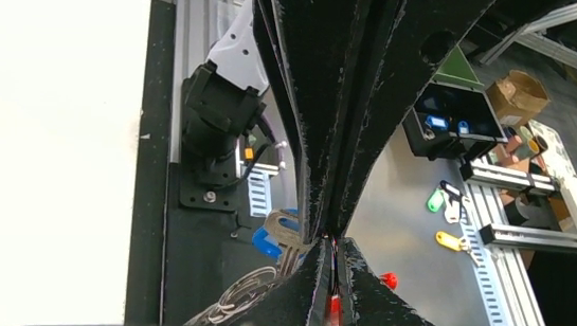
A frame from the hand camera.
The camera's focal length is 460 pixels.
From the viewpoint of this photo, the spot at pixel column 165, row 313 is 0.468 meters away.
From the viewpoint of this photo, the spot at pixel column 174, row 104 is 0.624 meters away.
From the viewpoint of this photo, the spot at pixel column 121, row 301 is 0.457 meters away.
From the viewpoint of this photo, the spot at pixel column 40, row 28 is 0.607 meters away.
From the viewpoint of this photo, the spot at pixel column 501, row 149 is 2.408 meters away.
